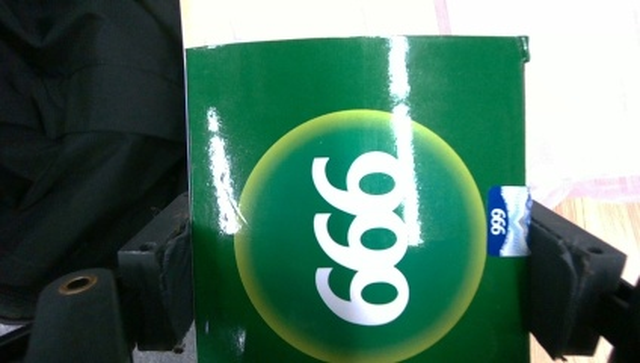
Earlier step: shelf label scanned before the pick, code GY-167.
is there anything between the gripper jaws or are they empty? The jaws have an object between them.
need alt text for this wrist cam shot A shiny green box marked 999 sits between two black gripper fingers, with black fabric to the left.
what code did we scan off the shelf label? GY-167
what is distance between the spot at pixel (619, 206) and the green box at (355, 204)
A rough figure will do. approx 37 cm
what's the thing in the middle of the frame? It's a glossy green box with a round emblem and white digits on it.
